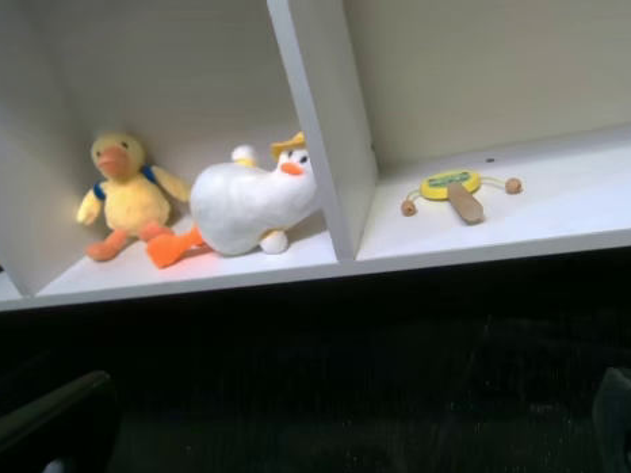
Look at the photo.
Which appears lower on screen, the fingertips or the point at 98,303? The fingertips are lower in the picture.
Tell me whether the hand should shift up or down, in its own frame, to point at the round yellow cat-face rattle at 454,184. Go down.
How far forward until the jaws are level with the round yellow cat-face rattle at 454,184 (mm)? 288 millimetres more.
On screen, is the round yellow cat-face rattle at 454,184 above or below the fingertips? In the camera image, the round yellow cat-face rattle at 454,184 is above the fingertips.
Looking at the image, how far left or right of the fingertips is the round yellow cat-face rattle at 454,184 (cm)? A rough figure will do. Just about 10 centimetres right.
